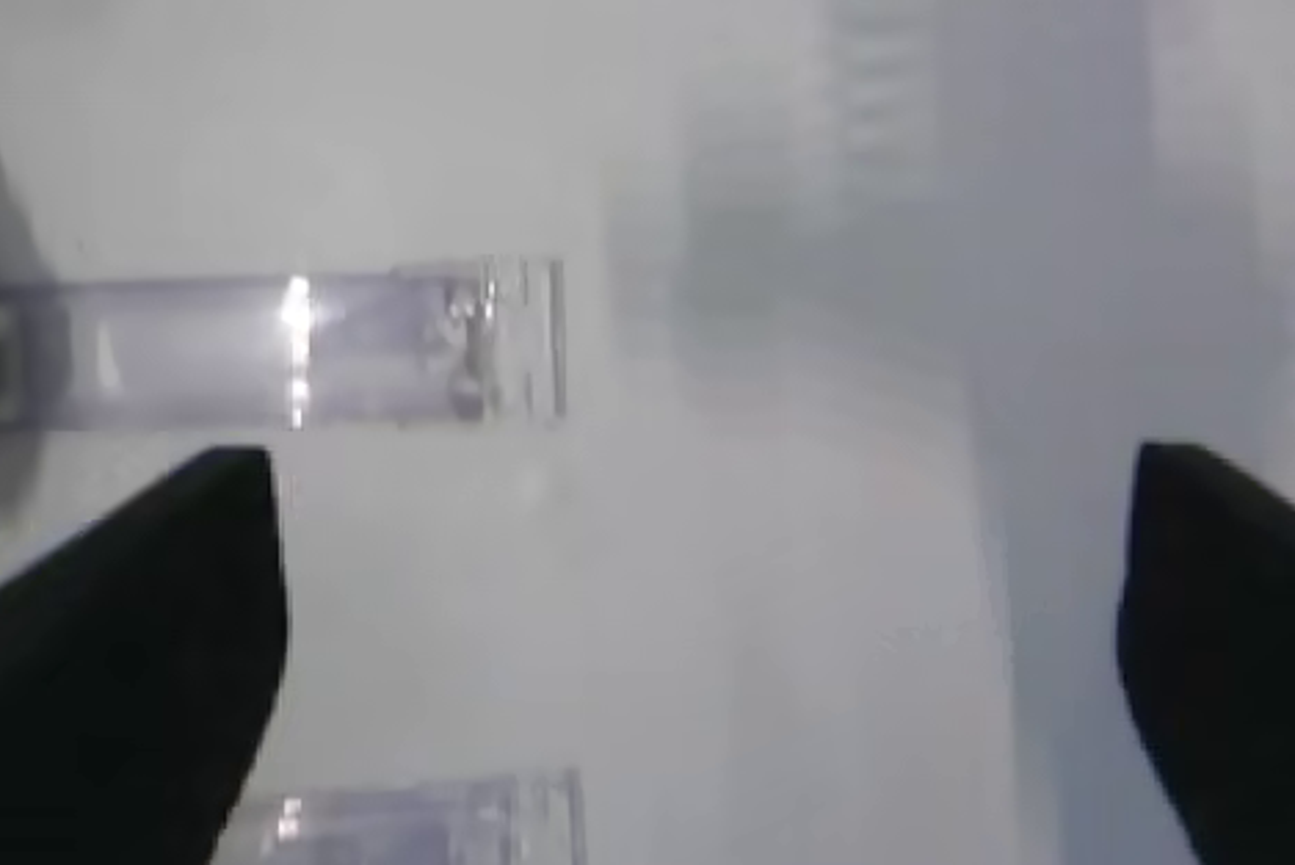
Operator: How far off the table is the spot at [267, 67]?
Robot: 0 millimetres
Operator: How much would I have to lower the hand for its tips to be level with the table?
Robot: 186 millimetres
